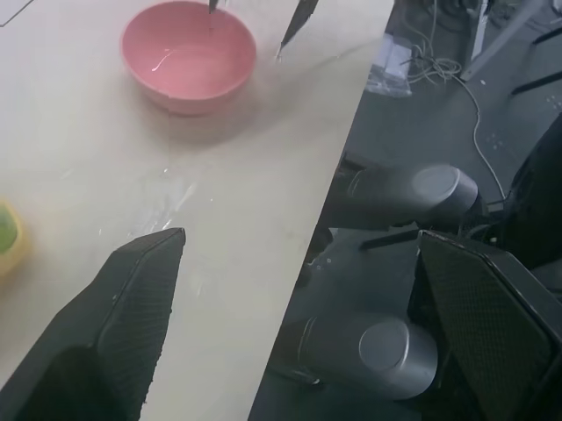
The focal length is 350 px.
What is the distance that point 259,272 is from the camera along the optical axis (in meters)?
0.315

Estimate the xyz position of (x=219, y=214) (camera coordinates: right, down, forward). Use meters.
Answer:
(-0.057, 0.002, 0.329)

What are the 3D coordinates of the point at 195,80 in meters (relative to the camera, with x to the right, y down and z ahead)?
(-0.092, -0.144, 0.375)

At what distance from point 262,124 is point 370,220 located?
0.271 m

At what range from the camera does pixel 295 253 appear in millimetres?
327

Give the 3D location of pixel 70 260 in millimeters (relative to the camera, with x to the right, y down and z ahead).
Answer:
(-176, 41, 289)

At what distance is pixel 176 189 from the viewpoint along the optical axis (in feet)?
1.084

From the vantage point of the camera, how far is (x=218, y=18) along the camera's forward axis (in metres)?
0.376

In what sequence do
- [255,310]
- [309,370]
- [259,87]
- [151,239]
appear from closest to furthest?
[151,239] → [255,310] → [259,87] → [309,370]

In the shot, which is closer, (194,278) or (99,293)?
(99,293)

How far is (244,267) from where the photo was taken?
315 millimetres

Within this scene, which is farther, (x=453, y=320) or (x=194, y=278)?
(x=194, y=278)

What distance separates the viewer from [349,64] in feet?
1.416

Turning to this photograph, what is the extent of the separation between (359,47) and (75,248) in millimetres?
402

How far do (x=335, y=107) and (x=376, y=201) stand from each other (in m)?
0.177

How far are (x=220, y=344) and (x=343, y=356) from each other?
0.645 ft

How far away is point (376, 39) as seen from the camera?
0.459 m

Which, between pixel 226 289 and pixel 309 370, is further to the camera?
pixel 309 370

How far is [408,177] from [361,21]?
22.4cm

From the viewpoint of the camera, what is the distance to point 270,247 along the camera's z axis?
1.069 ft

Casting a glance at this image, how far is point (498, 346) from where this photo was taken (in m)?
0.068

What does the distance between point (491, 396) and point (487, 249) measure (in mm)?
31

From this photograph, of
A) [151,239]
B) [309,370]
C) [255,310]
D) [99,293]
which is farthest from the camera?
[309,370]
